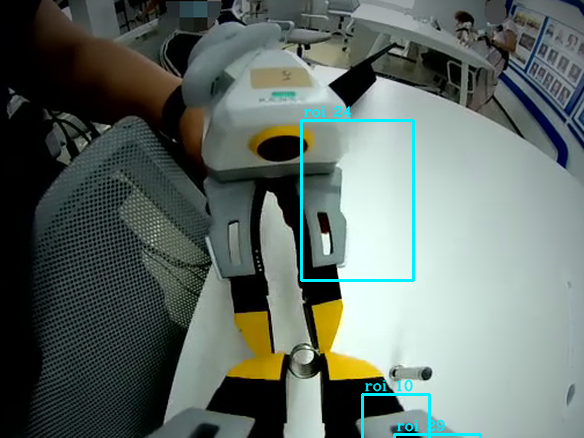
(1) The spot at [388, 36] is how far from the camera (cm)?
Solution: 149.2 centimetres
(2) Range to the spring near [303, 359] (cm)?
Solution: 11.4 centimetres
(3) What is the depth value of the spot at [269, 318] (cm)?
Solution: 14.0 centimetres
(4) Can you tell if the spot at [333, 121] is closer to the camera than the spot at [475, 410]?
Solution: yes
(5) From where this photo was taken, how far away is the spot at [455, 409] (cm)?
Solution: 15.0 centimetres
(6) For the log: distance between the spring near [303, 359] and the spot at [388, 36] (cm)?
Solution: 225.2 centimetres
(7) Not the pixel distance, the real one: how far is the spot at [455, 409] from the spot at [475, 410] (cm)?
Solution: 3.2 centimetres
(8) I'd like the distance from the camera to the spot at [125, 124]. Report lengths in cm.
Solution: 16.1 centimetres
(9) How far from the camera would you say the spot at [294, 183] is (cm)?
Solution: 14.9 centimetres
